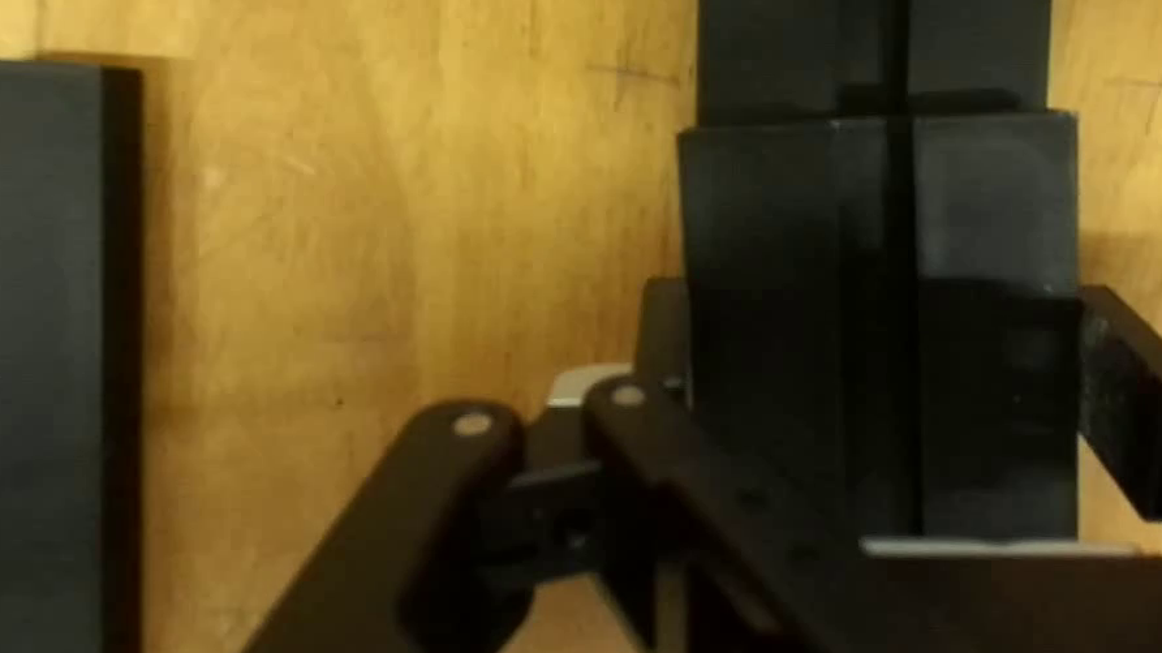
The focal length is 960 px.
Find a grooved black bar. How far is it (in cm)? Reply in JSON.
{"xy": [991, 158], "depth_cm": 14.8}
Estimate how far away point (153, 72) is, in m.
0.184
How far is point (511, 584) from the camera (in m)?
0.114
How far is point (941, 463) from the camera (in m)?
0.154
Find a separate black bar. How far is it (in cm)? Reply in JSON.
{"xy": [48, 171], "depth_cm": 17.1}
